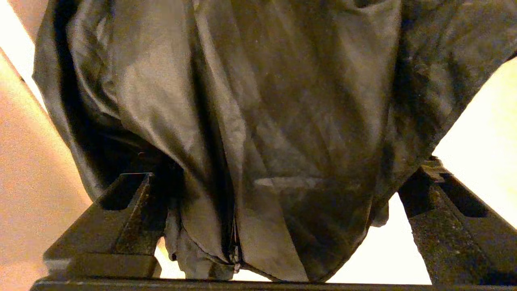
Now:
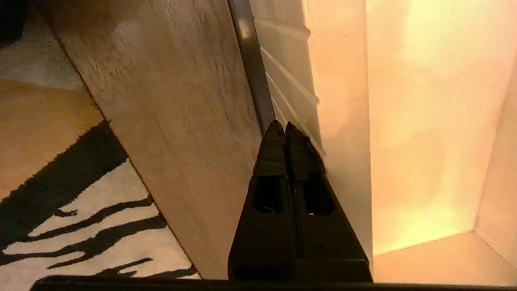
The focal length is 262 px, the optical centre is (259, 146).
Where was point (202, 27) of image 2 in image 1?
out of view
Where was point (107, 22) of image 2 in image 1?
out of view
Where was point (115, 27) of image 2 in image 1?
out of view
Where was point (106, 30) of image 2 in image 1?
out of view
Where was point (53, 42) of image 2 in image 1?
out of view
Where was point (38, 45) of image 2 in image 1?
out of view
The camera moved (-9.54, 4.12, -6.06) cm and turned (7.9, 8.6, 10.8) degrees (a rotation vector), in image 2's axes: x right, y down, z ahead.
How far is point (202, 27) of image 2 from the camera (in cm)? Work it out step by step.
Same point in image 1: out of view, so can't triangulate
Depth ≈ 43.3 cm
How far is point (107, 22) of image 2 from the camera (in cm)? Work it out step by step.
Same point in image 1: out of view, so can't triangulate
Depth ≈ 41.2 cm
